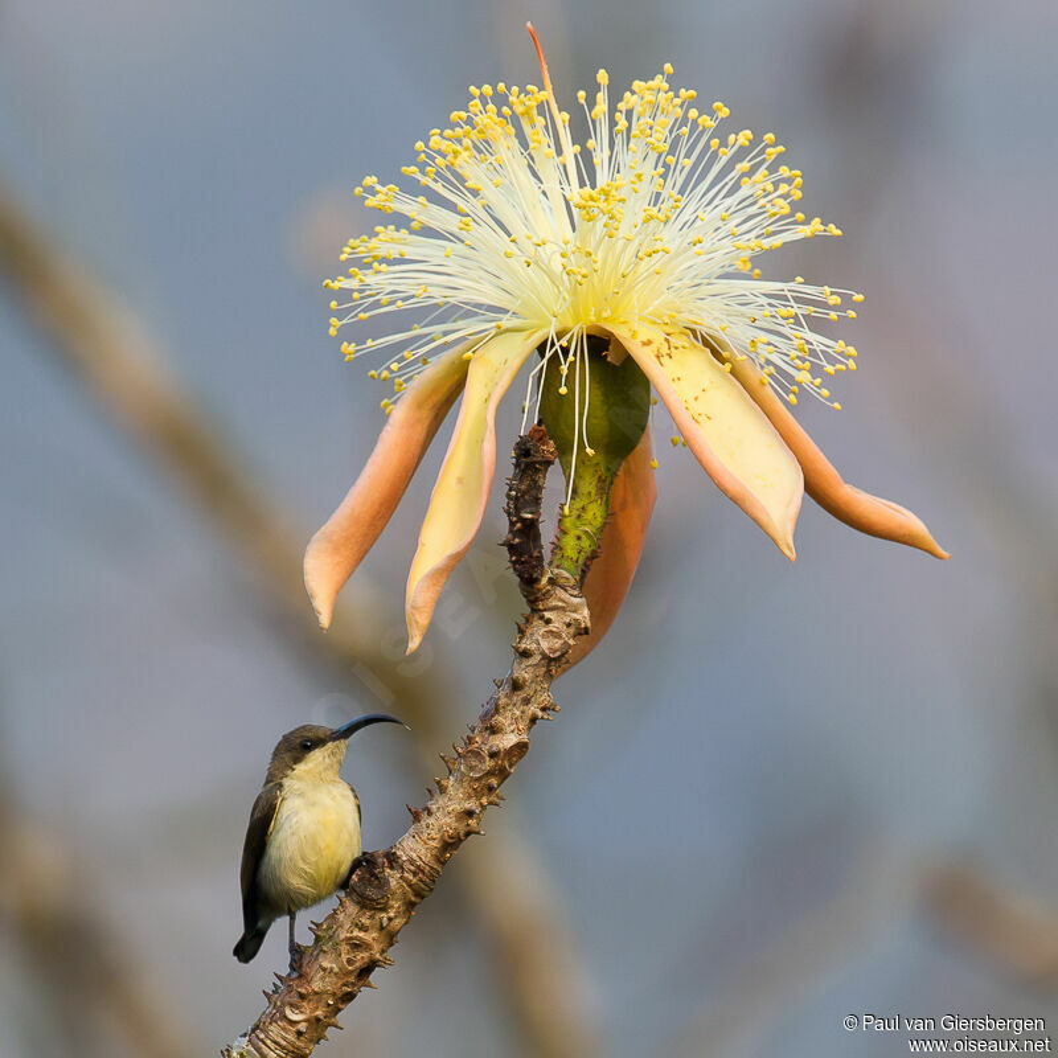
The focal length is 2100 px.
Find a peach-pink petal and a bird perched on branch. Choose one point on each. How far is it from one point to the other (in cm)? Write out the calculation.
Peach-pink petal: pixel (463, 476), depth ≈ 70.3 cm
Bird perched on branch: pixel (299, 832), depth ≈ 76.2 cm
Gap across the image ≈ 14.1 cm
Depth gap = 76.2 − 70.3 = 5.9 cm
Total distance = √(gap across the image² + depth gap²) = √(14.1² + 5.9²) = 15.3 cm
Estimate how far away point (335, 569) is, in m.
0.704
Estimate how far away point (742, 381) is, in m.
0.759
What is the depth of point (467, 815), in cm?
65.4
